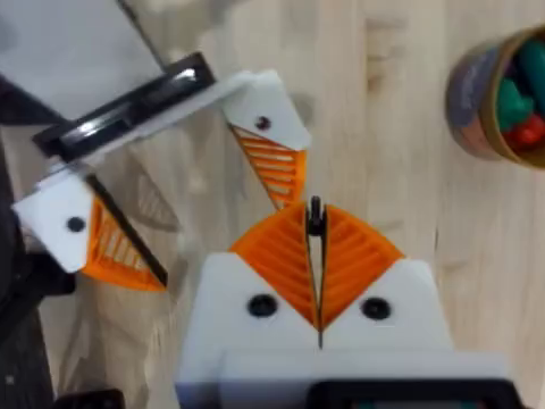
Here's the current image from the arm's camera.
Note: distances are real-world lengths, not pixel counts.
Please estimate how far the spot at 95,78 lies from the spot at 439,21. About 37.8 cm.
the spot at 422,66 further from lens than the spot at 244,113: Yes.
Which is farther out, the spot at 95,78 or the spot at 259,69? The spot at 259,69.
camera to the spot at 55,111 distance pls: About 21.4 cm.
